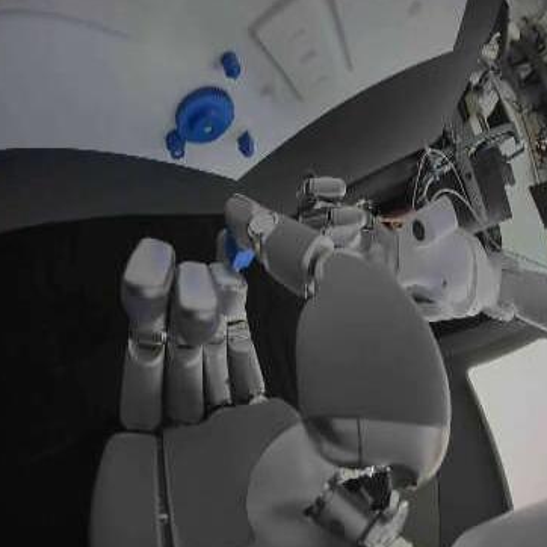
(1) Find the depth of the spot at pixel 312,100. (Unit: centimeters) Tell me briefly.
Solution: Estimated at 22.3 centimeters.
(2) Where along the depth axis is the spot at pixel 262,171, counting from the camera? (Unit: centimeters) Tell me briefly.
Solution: Around 37.9 centimeters.
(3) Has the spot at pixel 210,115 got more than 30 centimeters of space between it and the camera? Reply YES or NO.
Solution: NO.
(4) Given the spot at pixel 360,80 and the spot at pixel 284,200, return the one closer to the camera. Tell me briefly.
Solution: Looks like the spot at pixel 360,80.
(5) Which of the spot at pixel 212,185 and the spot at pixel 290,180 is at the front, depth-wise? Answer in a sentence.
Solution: The nearer one is the spot at pixel 212,185.
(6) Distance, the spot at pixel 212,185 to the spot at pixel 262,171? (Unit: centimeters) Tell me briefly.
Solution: About 9.9 centimeters.
